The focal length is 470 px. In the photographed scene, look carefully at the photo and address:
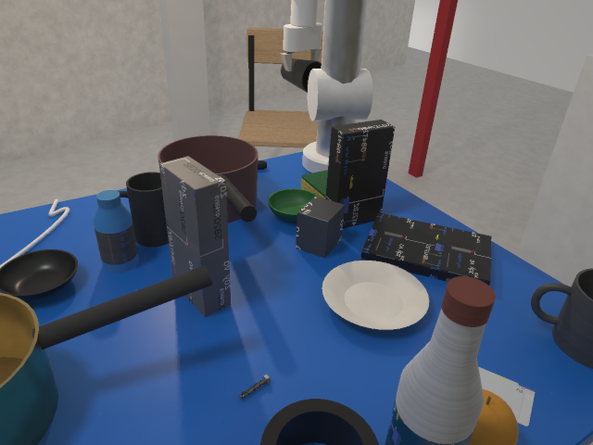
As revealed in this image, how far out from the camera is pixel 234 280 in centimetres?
66.5

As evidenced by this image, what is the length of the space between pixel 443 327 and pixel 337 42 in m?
0.669

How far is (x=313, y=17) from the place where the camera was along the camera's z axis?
1190mm

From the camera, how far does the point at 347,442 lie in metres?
0.436

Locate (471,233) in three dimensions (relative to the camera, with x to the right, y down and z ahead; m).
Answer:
(0.284, 0.017, 0.767)

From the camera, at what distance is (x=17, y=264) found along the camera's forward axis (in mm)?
643

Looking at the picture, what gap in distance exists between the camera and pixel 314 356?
1.808 feet

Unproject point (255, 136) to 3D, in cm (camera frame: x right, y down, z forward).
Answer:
(-18.2, -37.9, 207.0)

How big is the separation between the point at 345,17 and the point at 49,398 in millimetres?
728

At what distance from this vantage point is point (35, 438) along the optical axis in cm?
43.7

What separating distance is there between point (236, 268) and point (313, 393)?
0.792 ft

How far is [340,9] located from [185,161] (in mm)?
451

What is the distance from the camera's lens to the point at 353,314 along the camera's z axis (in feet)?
1.983

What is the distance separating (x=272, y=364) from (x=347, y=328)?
4.38 inches

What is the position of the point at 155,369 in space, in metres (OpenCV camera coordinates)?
(-0.159, 0.165, 0.524)

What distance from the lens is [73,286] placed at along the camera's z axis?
63.7 centimetres

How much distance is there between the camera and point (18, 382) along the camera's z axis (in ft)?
1.312
